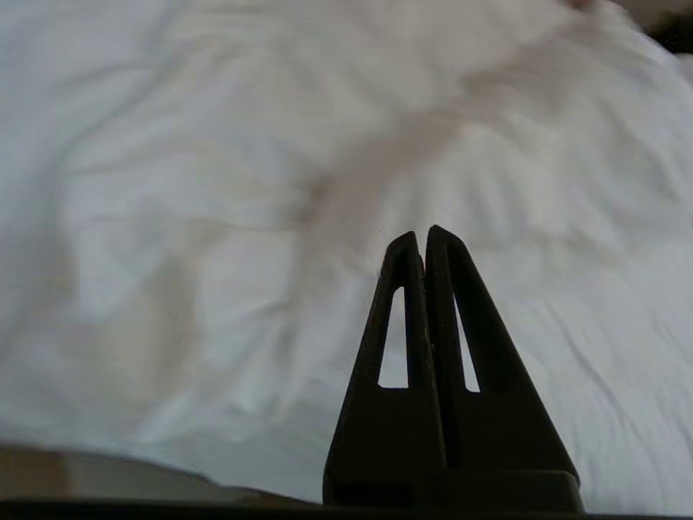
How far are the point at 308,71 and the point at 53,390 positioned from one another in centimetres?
41.9

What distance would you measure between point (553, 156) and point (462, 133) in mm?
223

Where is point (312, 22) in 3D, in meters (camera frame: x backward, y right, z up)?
(-0.671, -0.046, 0.333)

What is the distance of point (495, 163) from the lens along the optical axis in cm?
42.7

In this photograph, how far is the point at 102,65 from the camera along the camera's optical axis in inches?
14.28

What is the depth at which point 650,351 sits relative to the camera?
0.77 m

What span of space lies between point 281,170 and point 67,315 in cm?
23.1

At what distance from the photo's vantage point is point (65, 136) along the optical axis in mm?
324

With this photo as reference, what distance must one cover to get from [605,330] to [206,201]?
66.4cm

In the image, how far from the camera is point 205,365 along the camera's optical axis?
0.32 m

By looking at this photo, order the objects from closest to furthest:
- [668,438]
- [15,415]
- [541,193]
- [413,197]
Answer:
[15,415]
[413,197]
[541,193]
[668,438]

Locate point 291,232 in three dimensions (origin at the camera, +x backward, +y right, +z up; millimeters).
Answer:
(-395, -44, 22)

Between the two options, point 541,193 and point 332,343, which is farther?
point 541,193

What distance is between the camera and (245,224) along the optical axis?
383 mm

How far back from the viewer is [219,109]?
1.436 feet

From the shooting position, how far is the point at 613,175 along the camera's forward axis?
668 mm

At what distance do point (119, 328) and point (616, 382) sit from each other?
0.67 m

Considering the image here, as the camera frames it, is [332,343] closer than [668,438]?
Yes

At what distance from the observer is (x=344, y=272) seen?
367 millimetres

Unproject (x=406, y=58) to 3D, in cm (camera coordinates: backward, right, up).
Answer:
(-78.6, 10.2, 33.7)

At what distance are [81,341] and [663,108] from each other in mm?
838

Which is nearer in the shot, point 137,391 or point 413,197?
point 137,391

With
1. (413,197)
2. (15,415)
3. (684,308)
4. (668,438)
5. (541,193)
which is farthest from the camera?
(684,308)
